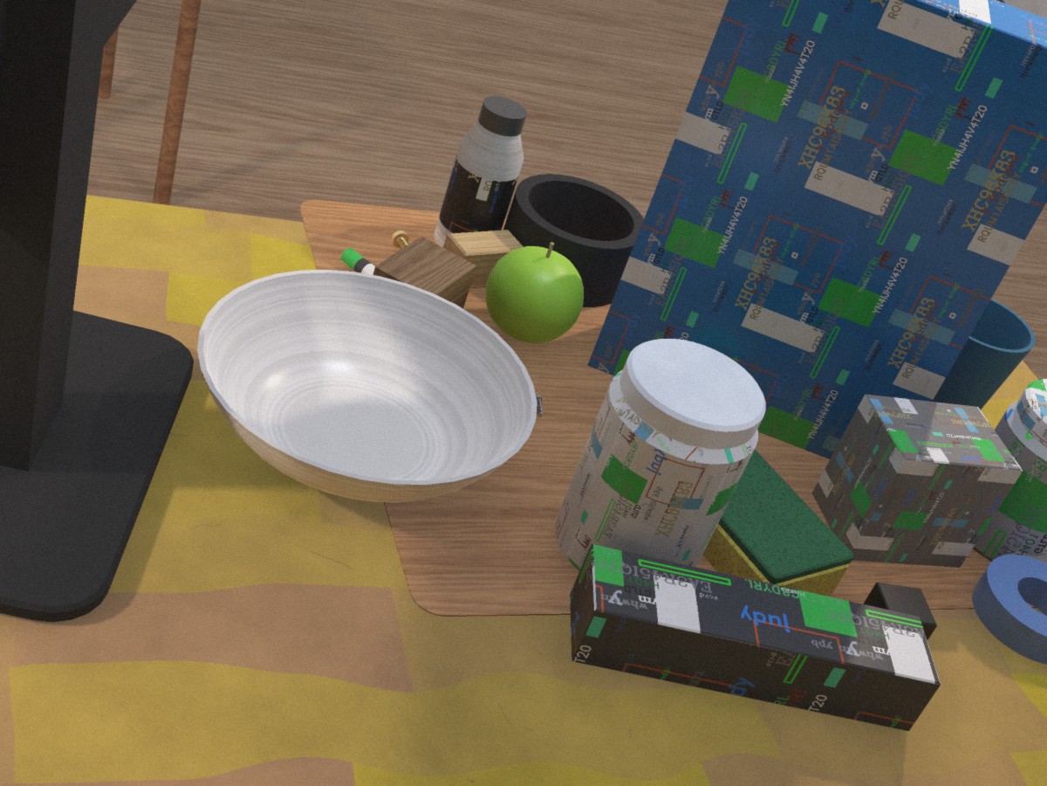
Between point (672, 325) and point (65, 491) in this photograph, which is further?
point (672, 325)

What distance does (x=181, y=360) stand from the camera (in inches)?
30.04

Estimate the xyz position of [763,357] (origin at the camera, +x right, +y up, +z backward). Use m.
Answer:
(0.148, 0.022, -0.856)

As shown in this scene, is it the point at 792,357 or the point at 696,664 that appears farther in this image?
the point at 792,357

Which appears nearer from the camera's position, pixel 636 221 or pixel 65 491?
pixel 65 491

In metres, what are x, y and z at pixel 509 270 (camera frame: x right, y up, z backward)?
(-0.009, 0.076, -0.861)

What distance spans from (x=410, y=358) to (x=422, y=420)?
0.139ft

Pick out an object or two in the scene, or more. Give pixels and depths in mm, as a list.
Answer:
- jar (662, 454): 667 mm
- box (914, 481): 773 mm

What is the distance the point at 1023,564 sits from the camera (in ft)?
2.688

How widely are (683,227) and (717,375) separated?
155 mm

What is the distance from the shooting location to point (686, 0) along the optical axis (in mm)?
3984

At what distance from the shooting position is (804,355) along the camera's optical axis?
0.848m

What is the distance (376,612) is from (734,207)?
0.320 metres

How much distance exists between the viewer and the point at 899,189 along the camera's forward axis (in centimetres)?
78.0

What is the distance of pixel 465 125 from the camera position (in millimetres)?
2932

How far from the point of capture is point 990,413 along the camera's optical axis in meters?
0.991

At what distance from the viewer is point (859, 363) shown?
0.842m

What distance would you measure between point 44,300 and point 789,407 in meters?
0.462
